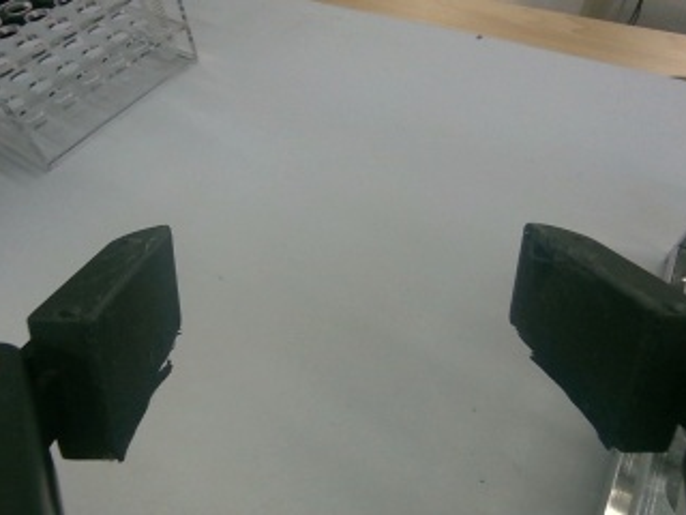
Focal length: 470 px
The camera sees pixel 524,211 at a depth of 10.5 inches.
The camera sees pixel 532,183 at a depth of 11.0 inches.
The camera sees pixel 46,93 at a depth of 11.6 inches.
